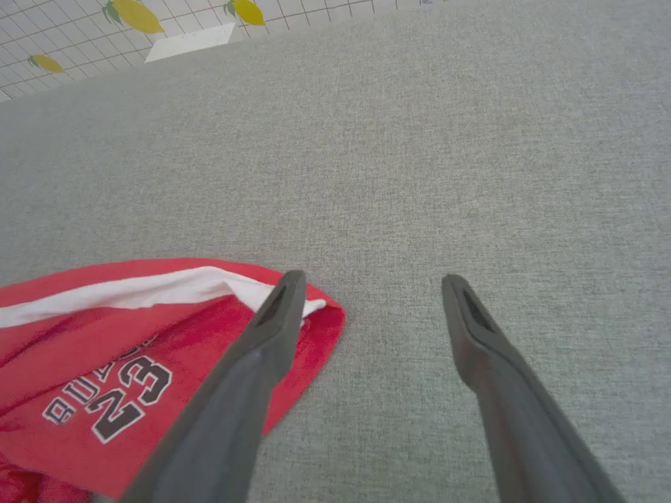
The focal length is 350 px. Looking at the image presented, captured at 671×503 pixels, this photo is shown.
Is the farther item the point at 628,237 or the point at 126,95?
the point at 126,95

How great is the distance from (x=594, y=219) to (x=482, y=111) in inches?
3.41

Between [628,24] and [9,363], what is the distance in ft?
1.349

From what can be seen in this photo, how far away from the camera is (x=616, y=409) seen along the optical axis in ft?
0.384

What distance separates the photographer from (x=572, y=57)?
0.197 m

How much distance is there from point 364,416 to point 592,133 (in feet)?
0.588

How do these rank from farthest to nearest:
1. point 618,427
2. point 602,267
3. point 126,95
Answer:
1. point 126,95
2. point 602,267
3. point 618,427

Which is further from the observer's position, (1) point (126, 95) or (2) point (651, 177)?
(1) point (126, 95)

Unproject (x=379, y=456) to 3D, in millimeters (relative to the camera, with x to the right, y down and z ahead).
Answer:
(18, 80, 133)

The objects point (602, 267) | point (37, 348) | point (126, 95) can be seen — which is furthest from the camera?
point (126, 95)

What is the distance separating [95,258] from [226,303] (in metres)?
0.112

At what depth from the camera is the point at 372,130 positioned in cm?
20.8

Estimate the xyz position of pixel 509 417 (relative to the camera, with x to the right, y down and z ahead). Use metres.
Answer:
(0.033, 0.031, 0.062)

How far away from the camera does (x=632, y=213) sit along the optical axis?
0.144 meters

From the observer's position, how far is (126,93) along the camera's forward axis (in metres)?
0.316

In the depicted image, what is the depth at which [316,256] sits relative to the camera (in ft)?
0.584

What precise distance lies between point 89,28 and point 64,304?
936 mm

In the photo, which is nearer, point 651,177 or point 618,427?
point 618,427

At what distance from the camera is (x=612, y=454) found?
4.41 inches

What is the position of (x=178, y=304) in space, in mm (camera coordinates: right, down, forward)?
(-74, 25, 169)

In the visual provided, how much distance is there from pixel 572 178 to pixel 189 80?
29.6 cm

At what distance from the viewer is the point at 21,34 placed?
0.837 meters

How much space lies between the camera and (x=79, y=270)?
0.206 metres
